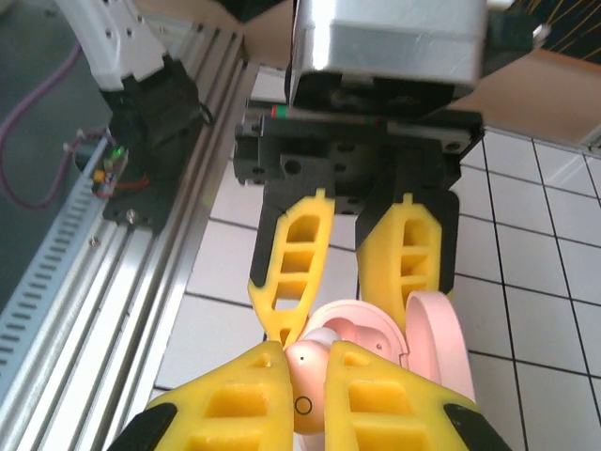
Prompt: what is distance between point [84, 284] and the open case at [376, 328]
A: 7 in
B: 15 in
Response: B: 15 in

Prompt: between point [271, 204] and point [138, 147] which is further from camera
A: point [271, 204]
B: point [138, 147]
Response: B: point [138, 147]

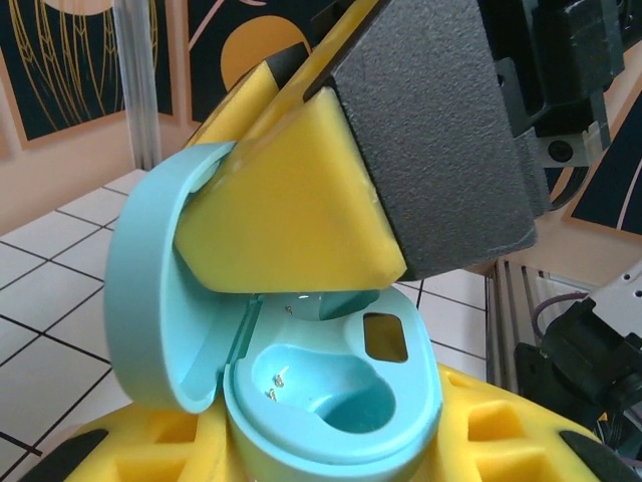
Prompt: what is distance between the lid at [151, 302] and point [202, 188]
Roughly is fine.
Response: 1 in

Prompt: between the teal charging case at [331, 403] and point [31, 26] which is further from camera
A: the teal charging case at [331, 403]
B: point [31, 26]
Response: B: point [31, 26]

